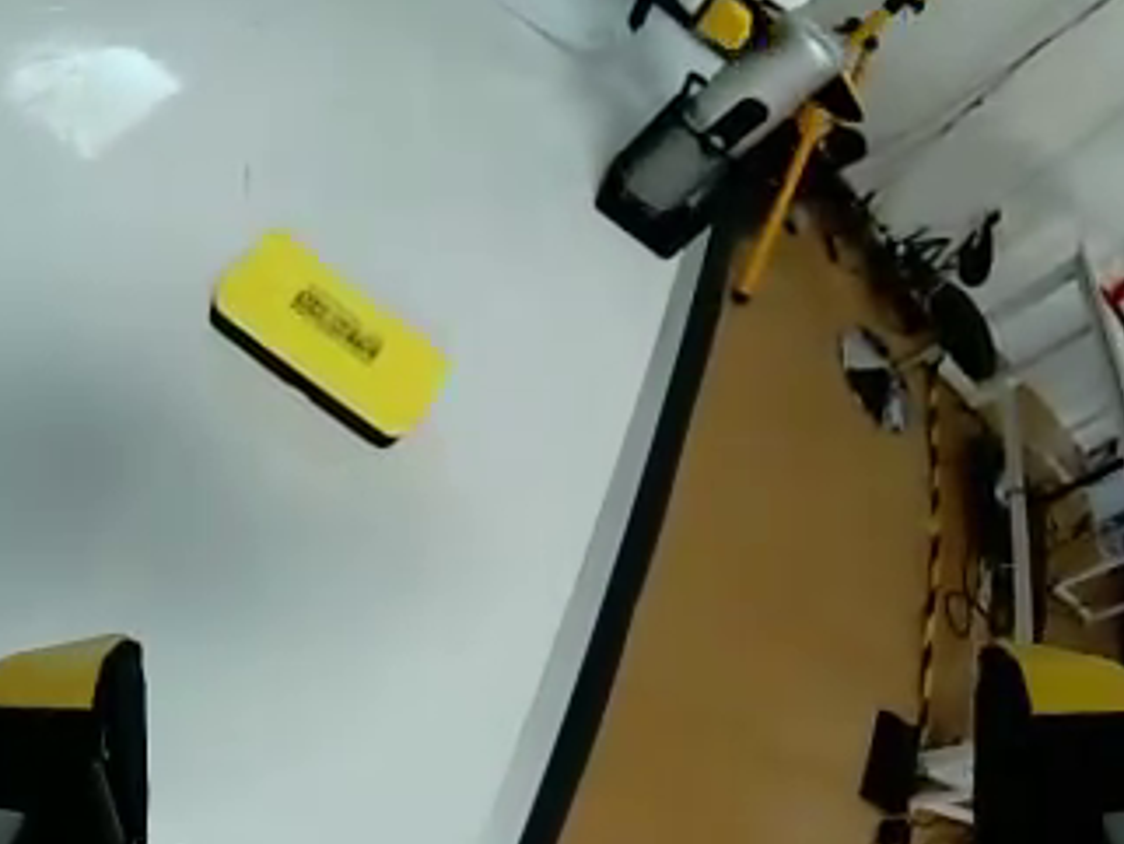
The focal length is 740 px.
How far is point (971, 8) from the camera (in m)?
2.132
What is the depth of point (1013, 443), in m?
2.245
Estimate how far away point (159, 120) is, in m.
0.350
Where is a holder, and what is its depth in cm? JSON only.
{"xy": [660, 176], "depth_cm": 48.6}
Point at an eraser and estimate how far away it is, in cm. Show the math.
Position in the image: (334, 341)
Edge pixels: (232, 265), (429, 412)
Size in pixels = √((429 − 232)² + (412 − 265)²) = 246 px
True size ≈ 11.2 cm
Depth = focal length × true size ÷ size in pixels = 740 × 11.2 ÷ 246 = 33.7 cm
